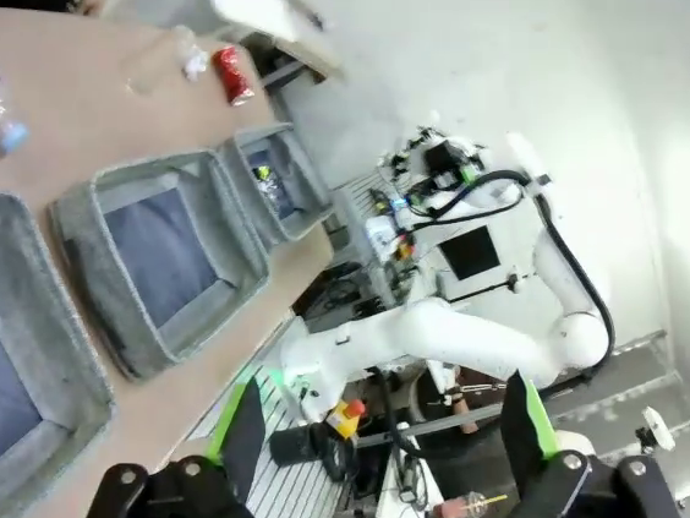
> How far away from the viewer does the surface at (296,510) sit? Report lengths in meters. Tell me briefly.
The camera sees the surface at (296,510) at a depth of 0.843 m.
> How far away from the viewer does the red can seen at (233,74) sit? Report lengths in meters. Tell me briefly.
The camera sees the red can seen at (233,74) at a depth of 0.865 m.
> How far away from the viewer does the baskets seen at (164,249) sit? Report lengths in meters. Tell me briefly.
The camera sees the baskets seen at (164,249) at a depth of 0.573 m.
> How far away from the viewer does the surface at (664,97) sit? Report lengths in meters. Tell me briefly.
The camera sees the surface at (664,97) at a depth of 2.115 m.
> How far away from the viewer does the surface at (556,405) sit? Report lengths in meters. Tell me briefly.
The camera sees the surface at (556,405) at a depth of 3.169 m.
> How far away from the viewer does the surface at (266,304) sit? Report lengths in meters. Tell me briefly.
The camera sees the surface at (266,304) at a depth of 0.781 m.
